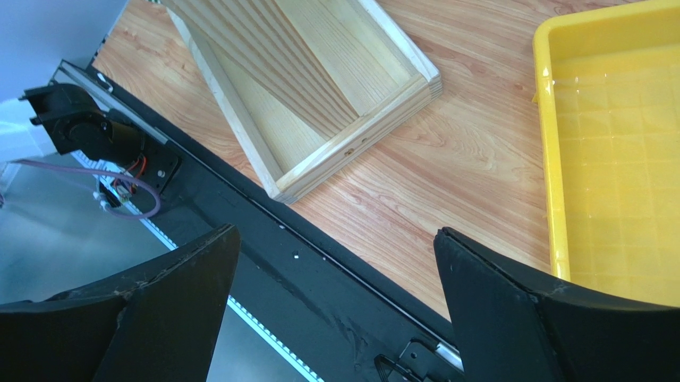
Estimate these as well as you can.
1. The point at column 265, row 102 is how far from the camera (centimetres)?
49.2
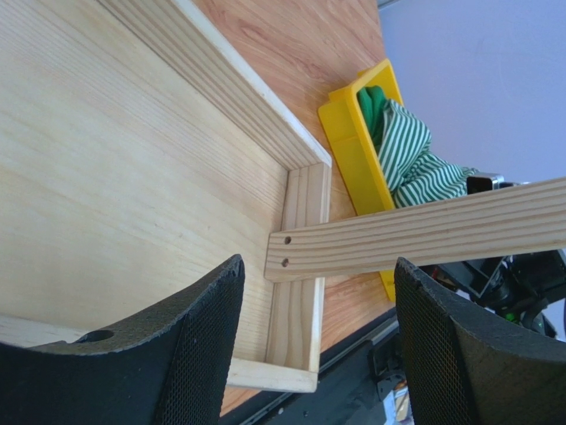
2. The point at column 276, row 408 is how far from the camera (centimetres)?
35.1
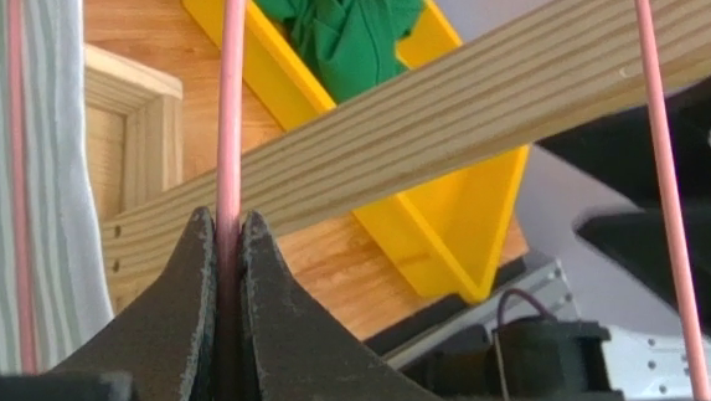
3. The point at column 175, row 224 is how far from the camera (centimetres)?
44.2
